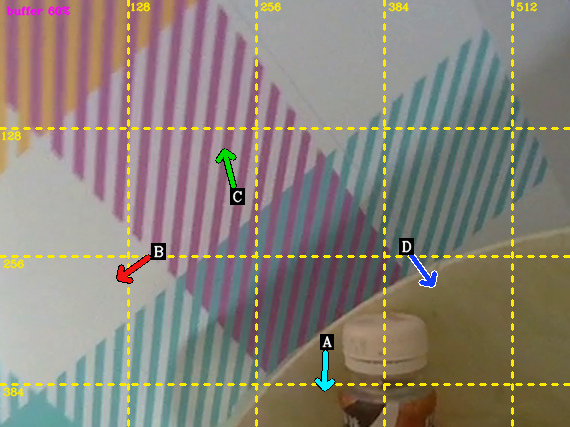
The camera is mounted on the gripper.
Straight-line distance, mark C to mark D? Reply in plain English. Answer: Looks like 10.2 centimeters.
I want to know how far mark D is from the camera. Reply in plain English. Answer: 25.9 centimeters, roughly.
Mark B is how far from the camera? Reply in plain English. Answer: 27.4 centimeters from the camera.
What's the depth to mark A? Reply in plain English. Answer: The camera is 26.4 centimeters from mark A.
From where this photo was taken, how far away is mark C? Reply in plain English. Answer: It's about 27.1 centimeters away.
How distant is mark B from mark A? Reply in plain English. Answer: roughly 10.2 centimeters
